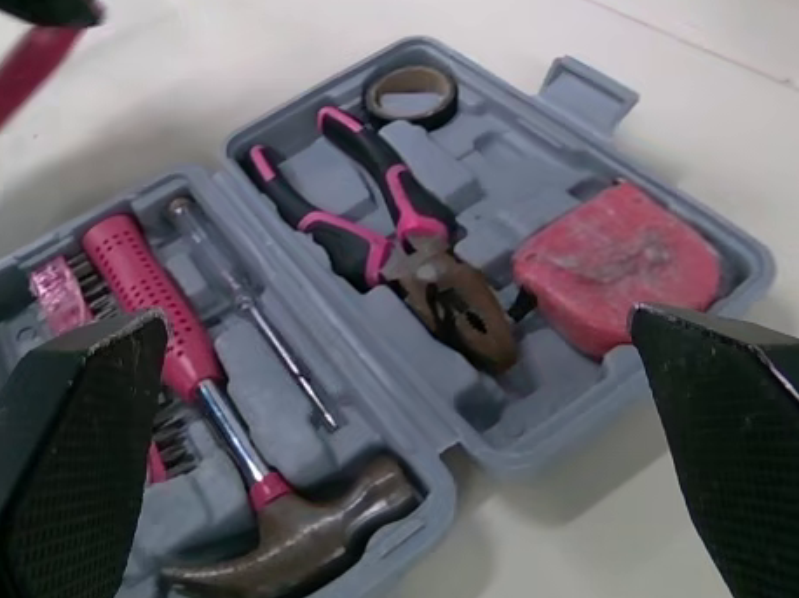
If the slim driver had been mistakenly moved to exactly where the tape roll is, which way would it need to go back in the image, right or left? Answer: left
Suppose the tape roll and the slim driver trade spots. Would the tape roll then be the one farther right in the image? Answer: no
